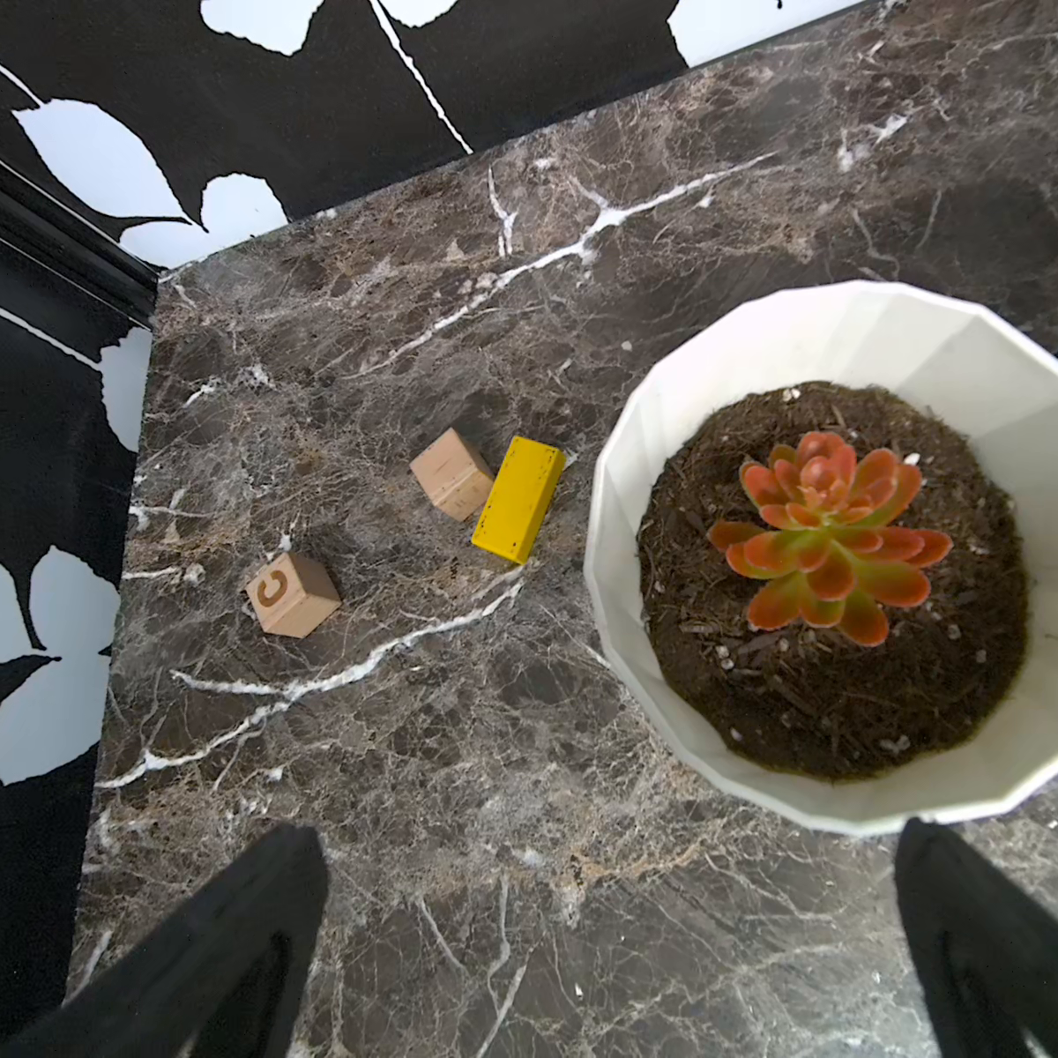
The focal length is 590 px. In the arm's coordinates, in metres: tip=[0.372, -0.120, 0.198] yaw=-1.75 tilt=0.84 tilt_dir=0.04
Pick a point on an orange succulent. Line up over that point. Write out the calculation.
Orange succulent: at (835, 560)
Where the gripper would land: (709, 781)
Gap right in the picture ~ 0.050 m
Gap up in the picture ~ 0.061 m
Picture right, in the arm's axes = (cos(yaw), sin(yaw)) = (cos(-1.75), sin(-1.75)) = (-0.178, -0.984)
Picture up, in the arm's axes = (-sin(yaw), cos(yaw)) = (0.984, -0.178)
Move = gap right * picture right + gap up * picture up = 0.050 * (-0.178, -0.984) + 0.061 * (0.984, -0.178) = (0.051, -0.060) m
Target = tip + move = (0.372, -0.120) + (0.051, -0.060) = (0.423, -0.180) m
Length of the move = sqrt(0.051**2 + (-0.060)**2) = 0.079 m
Lined up before the move (within 0.02 m)? 0.079 >= 0.02, so no
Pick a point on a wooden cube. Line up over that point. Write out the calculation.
Wooden cube: at (453, 475)
Where the gripper would land: (709, 781)
Gap right in the picture ~ -0.117 m
Gap up in the picture ~ 0.136 m
Picture right, in the arm's axes = (cos(yaw), sin(yaw)) = (cos(-1.75), sin(-1.75)) = (-0.178, -0.984)
Picture up, in the arm's axes = (-sin(yaw), cos(yaw)) = (0.984, -0.178)
Move = gap right * picture right + gap up * picture up = -0.117 * (-0.178, -0.984) + 0.136 * (0.984, -0.178) = (0.155, 0.091) m
Target = tip + move = (0.372, -0.120) + (0.155, 0.091) = (0.527, -0.029) m
Length of the move = sqrt(0.155**2 + 0.091**2) = 0.180 m
Lined up before the move (within 0.02 m)? 0.180 >= 0.02, so no
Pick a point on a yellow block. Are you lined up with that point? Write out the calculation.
Yellow block: at (529, 472)
Where the gripper would land: (709, 781)
Gap right in the picture ~ -0.082 m
Gap up in the picture ~ 0.140 m
Picture right, in the arm's axes = (cos(yaw), sin(yaw)) = (cos(-1.75), sin(-1.75)) = (-0.178, -0.984)
Picture up, in the arm's axes = (-sin(yaw), cos(yaw)) = (0.984, -0.178)
Move = gap right * picture right + gap up * picture up = -0.082 * (-0.178, -0.984) + 0.140 * (0.984, -0.178) = (0.152, 0.056) m
Target = tip + move = (0.372, -0.120) + (0.152, 0.056) = (0.524, -0.064) m
Length of the move = sqrt(0.152**2 + 0.056**2) = 0.162 m
Lined up (within 0.02 m)? 0.162 >= 0.02, so no
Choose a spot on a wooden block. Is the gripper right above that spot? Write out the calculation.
Wooden block: at (294, 597)
Where the gripper would land: (709, 781)
Gap right in the picture ~ -0.205 m
Gap up in the picture ~ 0.083 m
Picture right, in the arm's axes = (cos(yaw), sin(yaw)) = (cos(-1.75), sin(-1.75)) = (-0.178, -0.984)
Picture up, in the arm's axes = (-sin(yaw), cos(yaw)) = (0.984, -0.178)
Move = gap right * picture right + gap up * picture up = -0.205 * (-0.178, -0.984) + 0.083 * (0.984, -0.178) = (0.118, 0.187) m
Target = tip + move = (0.372, -0.120) + (0.118, 0.187) = (0.490, 0.067) m
Length of the move = sqrt(0.118**2 + 0.187**2) = 0.221 m
Lined up (within 0.02 m)? 0.221 >= 0.02, so no
